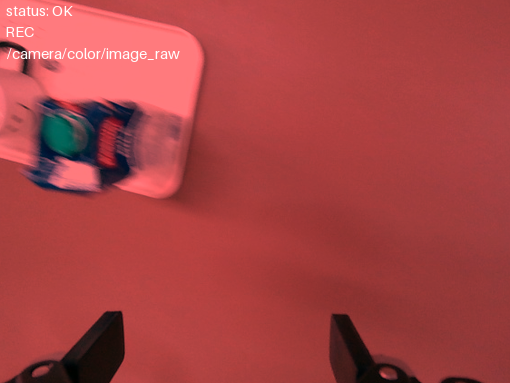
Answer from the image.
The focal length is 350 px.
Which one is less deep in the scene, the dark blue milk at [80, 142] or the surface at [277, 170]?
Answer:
The dark blue milk at [80, 142]
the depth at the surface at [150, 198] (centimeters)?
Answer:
~49.5cm
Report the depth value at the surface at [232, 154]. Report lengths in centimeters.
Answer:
~47.0cm
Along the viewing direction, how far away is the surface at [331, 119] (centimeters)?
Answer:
~44.6cm
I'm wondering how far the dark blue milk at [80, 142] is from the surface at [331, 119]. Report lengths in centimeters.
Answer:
~29.4cm
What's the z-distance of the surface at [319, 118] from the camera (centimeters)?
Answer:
~44.8cm
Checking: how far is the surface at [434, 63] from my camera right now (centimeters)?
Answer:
~42.0cm
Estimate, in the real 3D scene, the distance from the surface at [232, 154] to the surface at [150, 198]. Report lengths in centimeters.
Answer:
~13.3cm
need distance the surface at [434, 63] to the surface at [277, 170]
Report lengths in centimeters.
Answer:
~23.0cm
